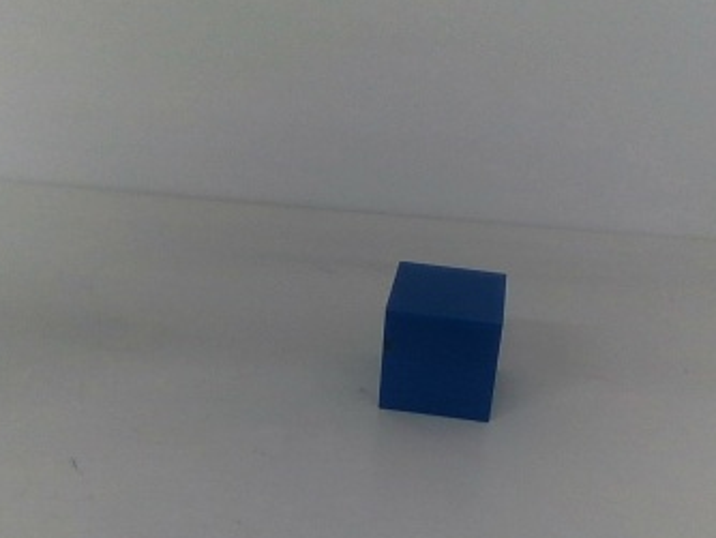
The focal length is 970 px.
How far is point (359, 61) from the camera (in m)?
0.606
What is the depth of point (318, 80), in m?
0.613
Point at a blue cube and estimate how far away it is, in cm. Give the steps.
Location: (442, 341)
Edge pixels: (432, 414), (450, 267)
Size in the image = √((450 − 432)² + (414 − 267)²) = 148 px
Real size ≈ 7.0 cm
Distance = focal length × real size / size in the image = 970 × 7.0 / 148 = 45.9 cm
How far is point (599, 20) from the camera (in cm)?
58.8
